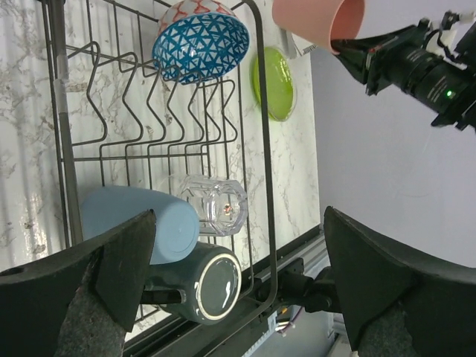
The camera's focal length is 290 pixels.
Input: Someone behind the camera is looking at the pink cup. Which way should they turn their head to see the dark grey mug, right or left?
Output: left
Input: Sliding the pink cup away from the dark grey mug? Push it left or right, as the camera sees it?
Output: right
